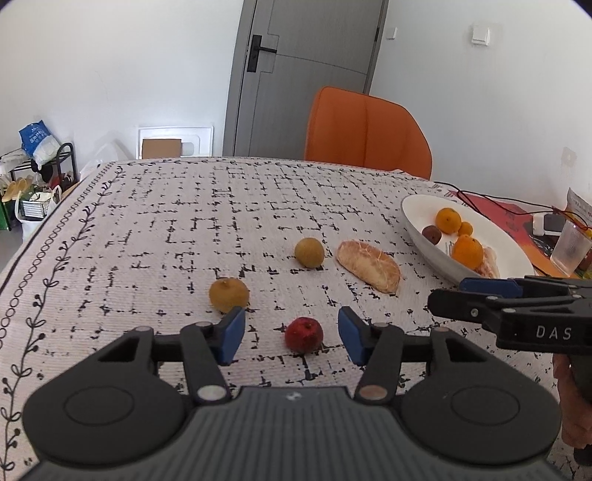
Query: The small red fruit at (303,336) width? Report lengths in millimetres.
Result: 25 mm
Query: Where along the depth axis is the white plate at (420,209), counting from the camera? Report lengths in millimetres.
Result: 348 mm
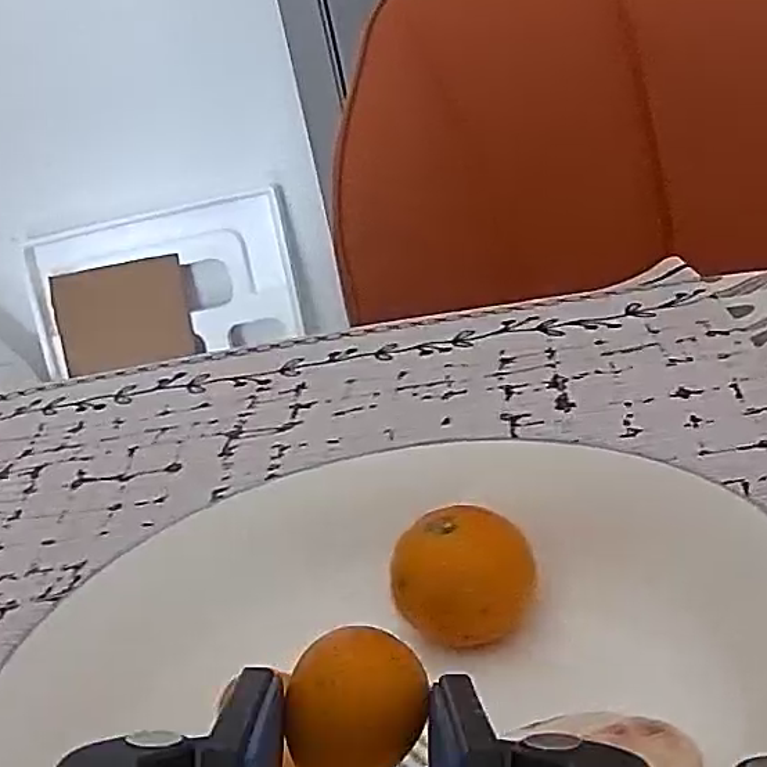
Query: The small orange at (460,573) width? Report lengths in millimetres.
Result: 38 mm
Query: Where along the depth axis is the small orange at (460,573), counting from the camera? Report lengths in millimetres.
Result: 260 mm
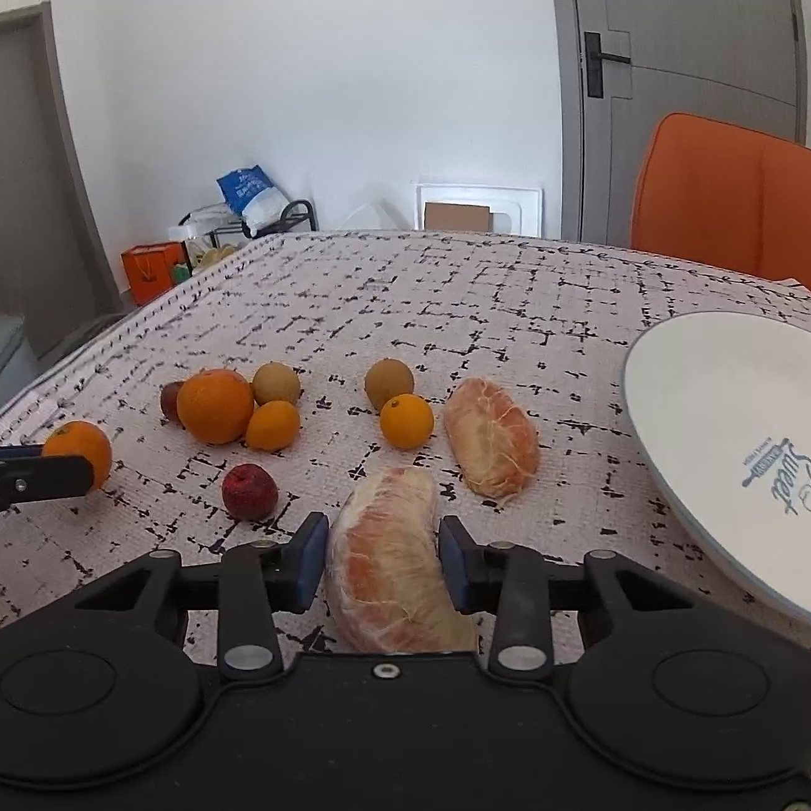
Query: The peeled pomelo segment at (492,437) width? Report lengths in millimetres.
Result: 37 mm
Query: Where along the depth axis is the peeled pomelo segment at (492,437), counting from the camera? Report lengths in millimetres.
Result: 194 mm
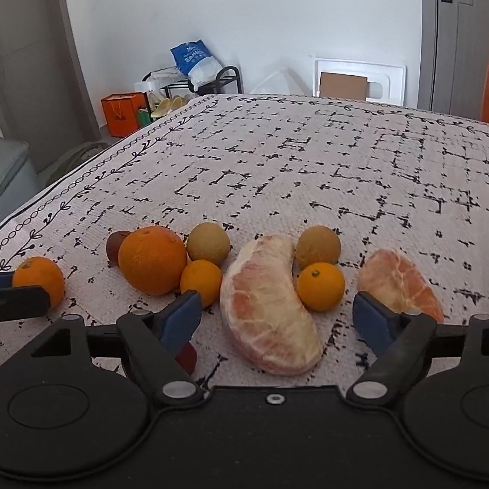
Query: Where along the depth axis is the peeled pomelo segment at (267,321), counting from the camera? Report lengths in millimetres.
Result: 138 mm
